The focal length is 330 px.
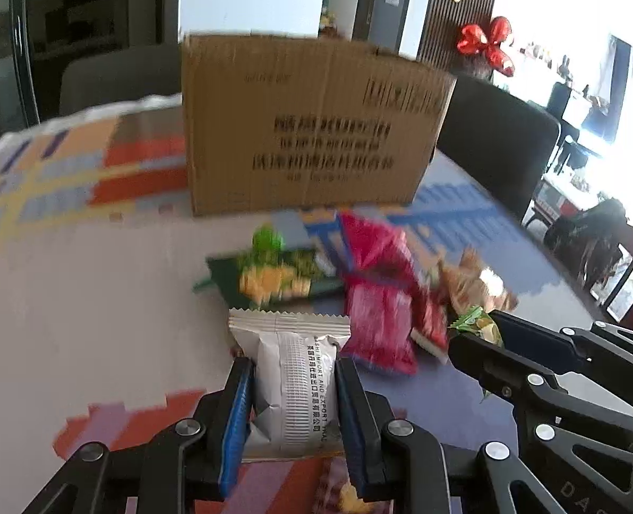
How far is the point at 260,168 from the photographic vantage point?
25.9 cm

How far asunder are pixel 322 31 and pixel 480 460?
13.045 ft

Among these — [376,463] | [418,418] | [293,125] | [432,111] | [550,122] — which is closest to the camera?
[376,463]

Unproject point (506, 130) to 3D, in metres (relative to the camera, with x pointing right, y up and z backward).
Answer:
(0.464, 0.315, -0.654)

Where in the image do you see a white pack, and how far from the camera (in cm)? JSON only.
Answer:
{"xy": [292, 380], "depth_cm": 10.4}

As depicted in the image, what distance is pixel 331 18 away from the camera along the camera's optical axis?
3113 millimetres

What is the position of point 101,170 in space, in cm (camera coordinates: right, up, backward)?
(-26.0, 11.3, -32.8)

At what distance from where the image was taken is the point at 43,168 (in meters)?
0.328

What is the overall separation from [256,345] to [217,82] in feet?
0.591

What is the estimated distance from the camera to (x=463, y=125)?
737 millimetres

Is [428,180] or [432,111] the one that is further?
[428,180]

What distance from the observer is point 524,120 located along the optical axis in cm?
61.9

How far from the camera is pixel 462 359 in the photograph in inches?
5.20

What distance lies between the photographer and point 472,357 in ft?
0.417

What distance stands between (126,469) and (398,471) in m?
0.068

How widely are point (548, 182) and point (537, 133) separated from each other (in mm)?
1428

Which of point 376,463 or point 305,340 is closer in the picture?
point 376,463

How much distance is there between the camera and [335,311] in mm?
224
